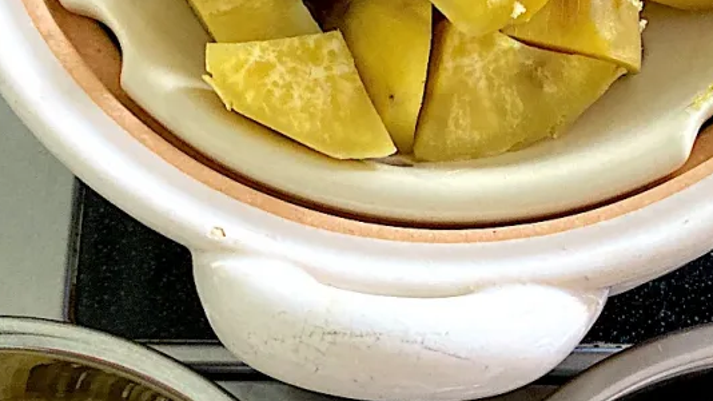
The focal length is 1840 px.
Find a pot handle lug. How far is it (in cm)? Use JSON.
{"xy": [386, 332], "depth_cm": 46.0}
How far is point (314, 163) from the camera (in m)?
0.492
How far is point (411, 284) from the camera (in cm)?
47.0
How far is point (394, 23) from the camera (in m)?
0.508
